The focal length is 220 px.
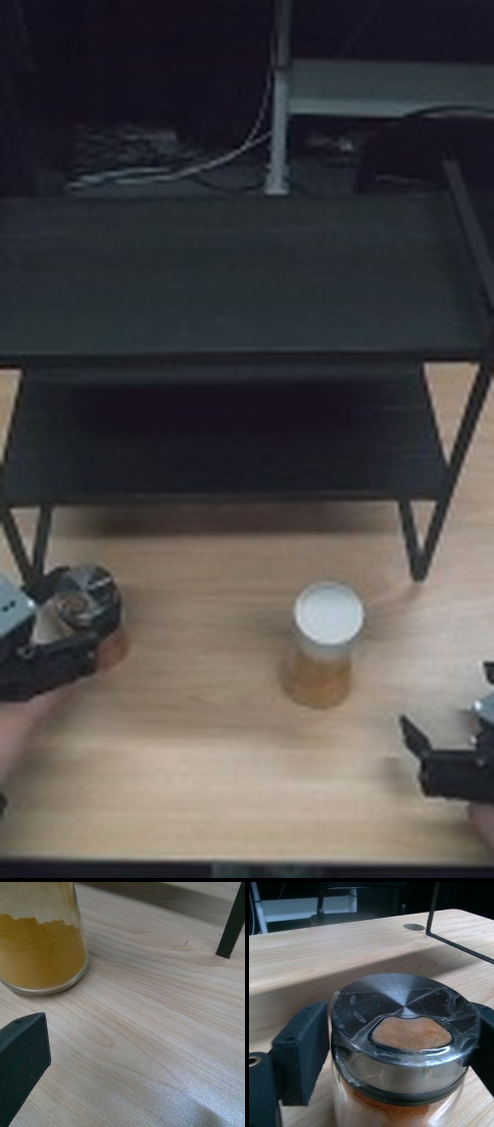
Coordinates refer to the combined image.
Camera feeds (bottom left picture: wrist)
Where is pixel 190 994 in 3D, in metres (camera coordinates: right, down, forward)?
(0.044, -0.006, 0.141)

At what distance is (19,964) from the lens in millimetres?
120

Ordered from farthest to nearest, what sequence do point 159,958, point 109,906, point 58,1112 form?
point 109,906 > point 159,958 > point 58,1112

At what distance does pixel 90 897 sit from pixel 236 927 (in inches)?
5.70

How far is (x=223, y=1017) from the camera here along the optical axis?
0.425ft

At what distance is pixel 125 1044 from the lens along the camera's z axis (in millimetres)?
117

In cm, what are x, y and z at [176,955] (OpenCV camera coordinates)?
(4.2, -3.7, 16.6)

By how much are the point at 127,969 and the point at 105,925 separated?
59mm

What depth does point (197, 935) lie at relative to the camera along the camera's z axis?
18.5 cm

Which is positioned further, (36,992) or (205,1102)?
(36,992)

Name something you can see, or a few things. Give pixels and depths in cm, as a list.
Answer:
- rack leg (235,917): 14.9 cm

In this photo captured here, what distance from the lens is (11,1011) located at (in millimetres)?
131

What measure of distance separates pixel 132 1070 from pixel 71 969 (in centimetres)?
6.9

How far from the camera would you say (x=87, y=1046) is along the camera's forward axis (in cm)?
11.6

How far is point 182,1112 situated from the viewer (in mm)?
96

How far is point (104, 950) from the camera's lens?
0.17m

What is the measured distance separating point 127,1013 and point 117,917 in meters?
0.11
